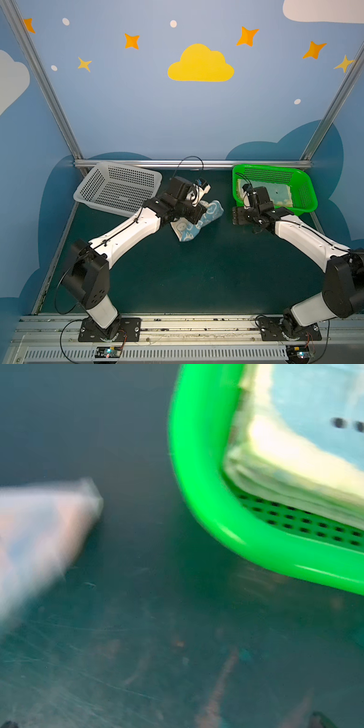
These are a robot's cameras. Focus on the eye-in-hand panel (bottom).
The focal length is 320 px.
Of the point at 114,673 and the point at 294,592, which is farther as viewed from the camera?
the point at 294,592

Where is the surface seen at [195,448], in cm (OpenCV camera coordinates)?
(0.6, -4.2, 14.9)

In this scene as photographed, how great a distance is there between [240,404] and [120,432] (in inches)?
3.71

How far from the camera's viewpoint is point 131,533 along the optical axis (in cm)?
23.5

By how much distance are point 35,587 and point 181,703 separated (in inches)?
5.01

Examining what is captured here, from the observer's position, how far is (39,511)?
0.230 metres

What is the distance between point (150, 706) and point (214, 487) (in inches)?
5.58

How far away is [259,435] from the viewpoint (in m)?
0.204

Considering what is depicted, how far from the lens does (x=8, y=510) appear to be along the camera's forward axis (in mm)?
227

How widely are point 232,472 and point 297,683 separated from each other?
140 millimetres

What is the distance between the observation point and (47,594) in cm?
21.9

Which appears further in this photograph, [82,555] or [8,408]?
[8,408]

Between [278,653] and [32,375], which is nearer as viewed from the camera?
[278,653]

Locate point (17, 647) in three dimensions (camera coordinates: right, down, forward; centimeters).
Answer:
(-11.6, 6.7, 20.8)

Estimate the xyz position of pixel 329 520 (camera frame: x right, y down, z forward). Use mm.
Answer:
(103, -16, 238)

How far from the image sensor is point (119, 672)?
209 millimetres

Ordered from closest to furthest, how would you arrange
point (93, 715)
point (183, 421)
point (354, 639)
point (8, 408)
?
point (183, 421) < point (93, 715) < point (354, 639) < point (8, 408)

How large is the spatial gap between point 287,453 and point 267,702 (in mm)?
150

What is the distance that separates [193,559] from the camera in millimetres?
232

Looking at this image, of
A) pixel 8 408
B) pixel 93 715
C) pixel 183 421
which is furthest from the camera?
pixel 8 408

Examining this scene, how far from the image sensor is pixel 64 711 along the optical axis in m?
0.200

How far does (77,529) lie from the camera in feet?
0.759

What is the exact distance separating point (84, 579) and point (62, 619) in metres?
0.030
